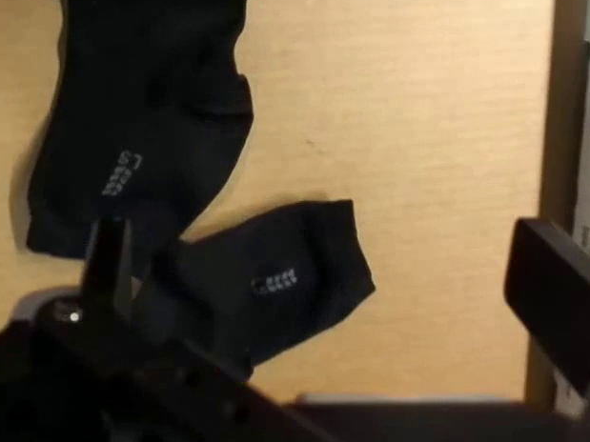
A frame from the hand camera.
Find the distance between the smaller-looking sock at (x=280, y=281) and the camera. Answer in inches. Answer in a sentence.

In this image, the depth of the smaller-looking sock at (x=280, y=281) is roughly 13.9 inches.

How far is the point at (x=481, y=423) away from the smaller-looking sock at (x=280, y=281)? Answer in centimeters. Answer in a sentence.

In the real scene, the point at (x=481, y=423) and the smaller-looking sock at (x=280, y=281) are separated by 25.8 centimeters, point to point.

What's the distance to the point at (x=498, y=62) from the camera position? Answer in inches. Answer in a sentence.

Measured from the camera, the point at (x=498, y=62) is 14.4 inches away.

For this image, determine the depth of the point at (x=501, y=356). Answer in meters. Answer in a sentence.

The distance between the lens and the point at (x=501, y=356) is 0.419 meters.

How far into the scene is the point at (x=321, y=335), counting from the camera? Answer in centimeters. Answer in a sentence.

The z-distance from the camera to the point at (x=321, y=335) is 38.3 centimeters.

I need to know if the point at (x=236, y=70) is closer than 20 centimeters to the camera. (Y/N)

N

